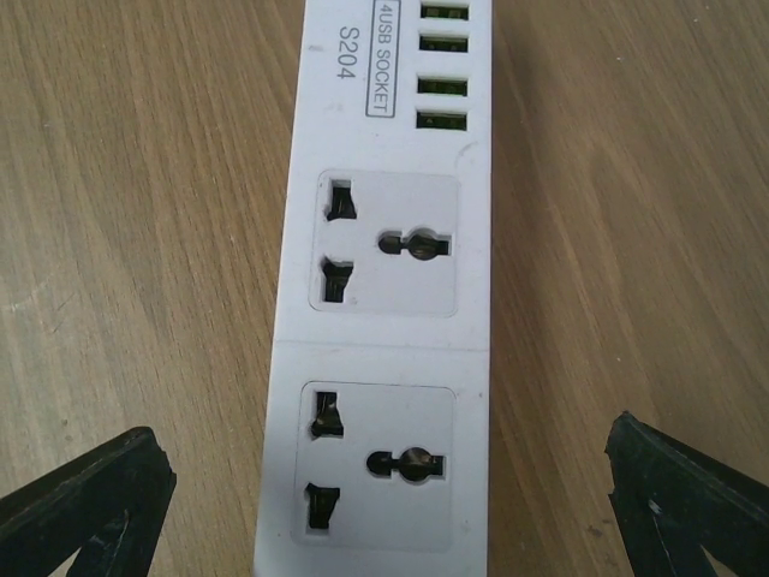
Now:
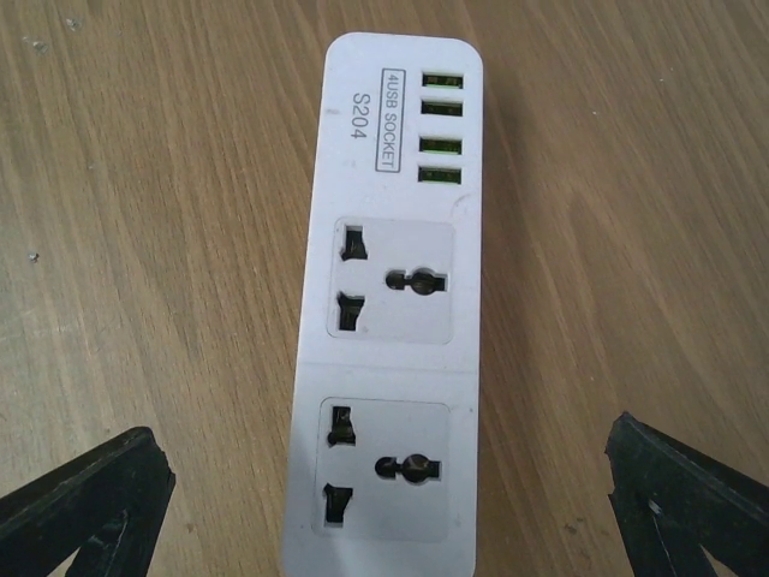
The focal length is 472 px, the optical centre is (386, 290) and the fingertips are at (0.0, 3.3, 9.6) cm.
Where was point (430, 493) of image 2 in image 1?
[432, 493]
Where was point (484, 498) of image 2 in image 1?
[496, 497]
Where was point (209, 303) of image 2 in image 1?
[180, 277]
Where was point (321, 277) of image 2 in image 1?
[302, 239]
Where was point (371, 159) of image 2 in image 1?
[361, 102]
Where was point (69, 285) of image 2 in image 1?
[21, 258]
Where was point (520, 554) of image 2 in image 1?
[538, 562]
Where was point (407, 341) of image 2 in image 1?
[404, 314]
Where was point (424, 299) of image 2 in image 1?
[424, 265]
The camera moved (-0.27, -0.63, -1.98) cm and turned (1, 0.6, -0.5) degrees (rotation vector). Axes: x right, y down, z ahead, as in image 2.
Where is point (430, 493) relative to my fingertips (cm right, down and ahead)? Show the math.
Same point in image 1: (432, 493)
Lens distortion: small
Without the rotation = (432, 493) rotated by (-1, -0.6, 0.5) degrees = (426, 503)
Parallax in y = 503 - 493 = 10 px
Pixels from centre = 503 - 290 = 213 px
Depth = (focal length · move down - pixels from centre · move ahead) / parallax = (472 · (-0.63) - 213 · (-1.98)) / 10 = (-297.36 - (-421.74)) / 10 = 124.38 / 10 = 12.4 cm
Right of the camera = (x - centre x) · depth / focal length = (430 - 386) · 12.4 / 472 = 1.2 cm
Down from the camera = (y - centre y) · depth / focal length = (493 - 290) · 12.4 / 472 = 5.3 cm
Offset = (right, down, depth) - fingertips = (1.2, 5.3, 12.4) - (0.0, 3.3, 9.6) = (1.2, 2.0, 2.8) cm
Between the fingers? no
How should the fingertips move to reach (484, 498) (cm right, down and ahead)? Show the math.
Same point in image 1: (496, 497)
Lens distortion: small
Without the rotation = (496, 497) rotated by (-1, -0.6, 0.5) degrees = (490, 507)
Parallax in y = 507 - 498 = 9 px, too small to triangulate
Depth by eye ≈ 14.7 cm
Right of the camera = (x - centre x) · depth / focal length = (484 - 386) · 14.7 / 472 = 3.1 cm
Down from the camera = (y - centre y) · depth / focal length = (498 - 290) · 14.7 / 472 = 6.5 cm
Offset = (right, down, depth) - fingertips = (3.1, 6.5, 14.7) - (0.0, 3.3, 9.6) = (3.1, 3.2, 5.1) cm
Between the fingers? no
